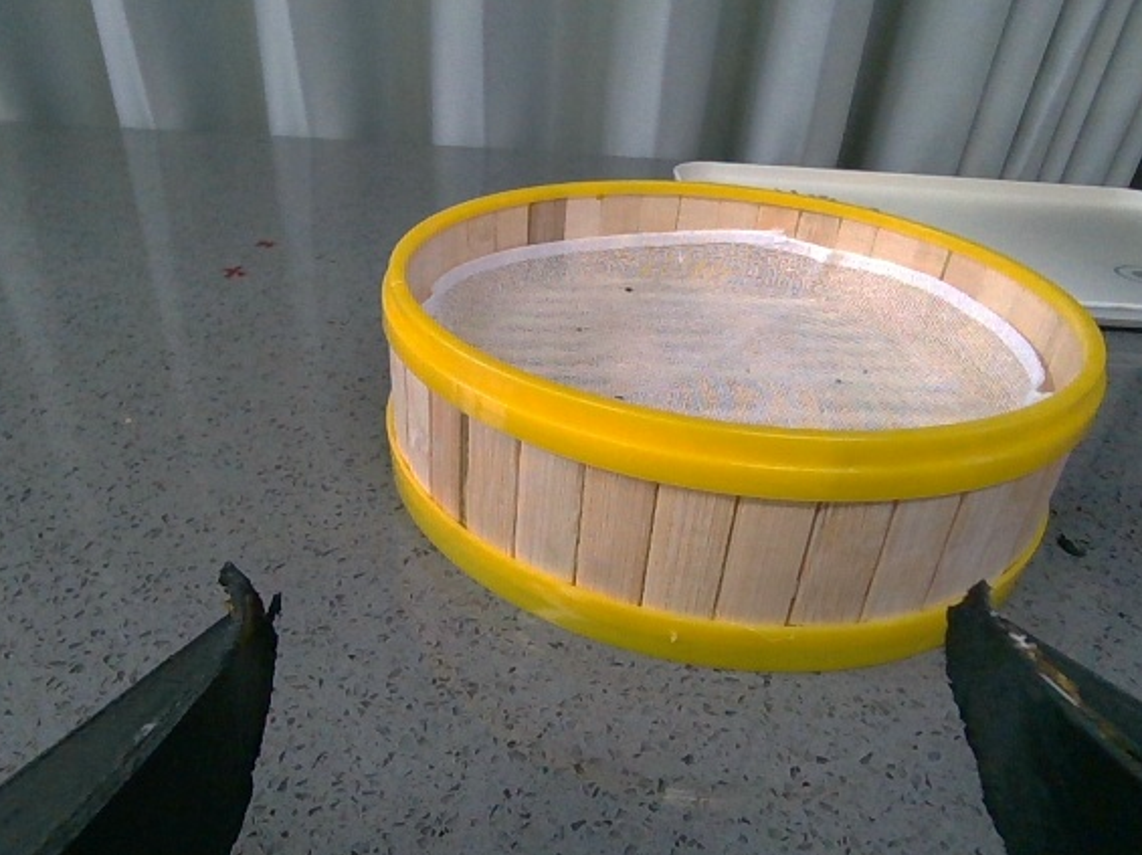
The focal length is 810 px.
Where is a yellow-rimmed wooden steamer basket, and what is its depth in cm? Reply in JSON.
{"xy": [659, 530], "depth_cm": 18.5}
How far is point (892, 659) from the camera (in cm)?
20.6
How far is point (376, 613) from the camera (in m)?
0.213
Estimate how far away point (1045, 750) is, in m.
0.082
